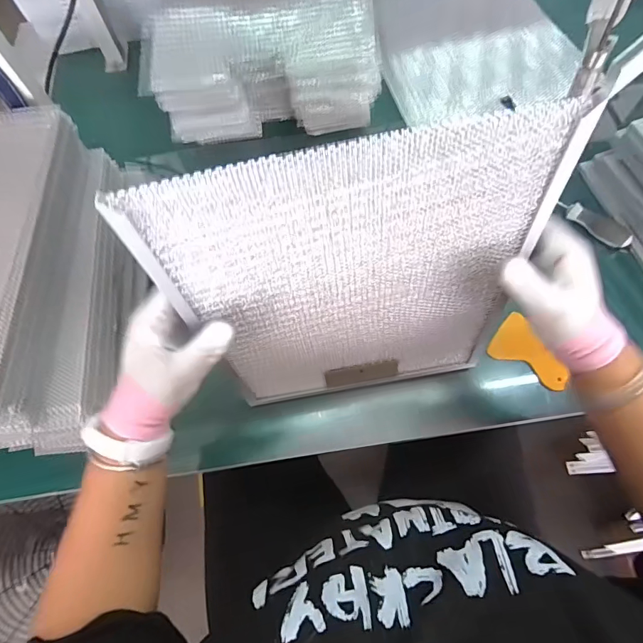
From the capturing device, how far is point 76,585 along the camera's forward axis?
1.088 feet

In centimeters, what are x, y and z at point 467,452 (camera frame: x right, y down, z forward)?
(23.7, 21.3, 67.7)

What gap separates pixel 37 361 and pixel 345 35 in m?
0.499

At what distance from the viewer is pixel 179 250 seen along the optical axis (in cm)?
27.2

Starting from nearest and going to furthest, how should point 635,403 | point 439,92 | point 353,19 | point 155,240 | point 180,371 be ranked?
point 155,240
point 180,371
point 635,403
point 353,19
point 439,92

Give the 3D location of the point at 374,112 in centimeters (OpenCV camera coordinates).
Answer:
(8.5, -33.7, 67.1)

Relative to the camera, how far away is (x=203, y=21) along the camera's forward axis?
0.537 metres

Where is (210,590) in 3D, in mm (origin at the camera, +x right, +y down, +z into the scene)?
(-168, 409, 638)

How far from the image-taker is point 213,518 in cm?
68.0

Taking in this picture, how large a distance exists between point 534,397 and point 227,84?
547mm

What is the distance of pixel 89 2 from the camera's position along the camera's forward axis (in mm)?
679

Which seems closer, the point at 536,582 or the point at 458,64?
the point at 536,582

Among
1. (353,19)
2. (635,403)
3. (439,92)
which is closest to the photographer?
(635,403)

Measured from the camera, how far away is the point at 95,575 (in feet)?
1.102

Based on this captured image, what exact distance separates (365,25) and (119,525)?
23.80 inches

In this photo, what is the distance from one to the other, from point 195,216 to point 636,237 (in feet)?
1.928

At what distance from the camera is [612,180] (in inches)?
22.27

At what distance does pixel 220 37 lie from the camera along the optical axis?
52.8 cm

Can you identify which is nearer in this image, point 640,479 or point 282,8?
point 640,479

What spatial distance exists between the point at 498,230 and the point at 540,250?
4.3cm

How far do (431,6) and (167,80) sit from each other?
21.60 inches

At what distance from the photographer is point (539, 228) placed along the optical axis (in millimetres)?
307

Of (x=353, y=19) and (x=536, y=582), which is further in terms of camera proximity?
(x=353, y=19)
